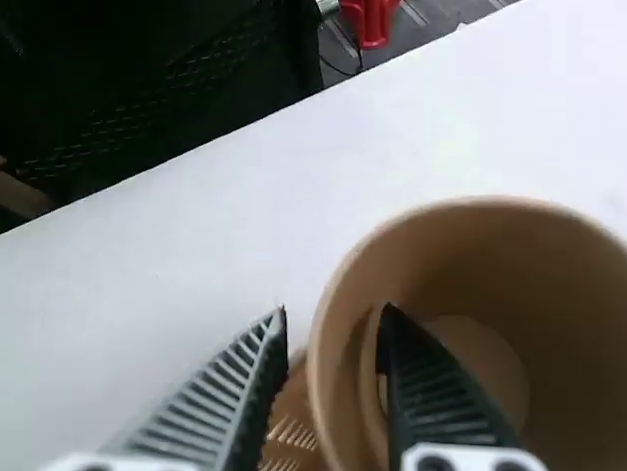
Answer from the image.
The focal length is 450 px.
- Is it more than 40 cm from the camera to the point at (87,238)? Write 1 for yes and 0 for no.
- 0
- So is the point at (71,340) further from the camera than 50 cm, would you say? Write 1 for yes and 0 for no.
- 0
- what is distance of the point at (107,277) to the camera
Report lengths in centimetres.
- About 26.8 cm
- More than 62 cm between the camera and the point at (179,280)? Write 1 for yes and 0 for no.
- 0
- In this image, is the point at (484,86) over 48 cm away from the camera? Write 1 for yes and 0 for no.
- 0
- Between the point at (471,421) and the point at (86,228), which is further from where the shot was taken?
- The point at (86,228)
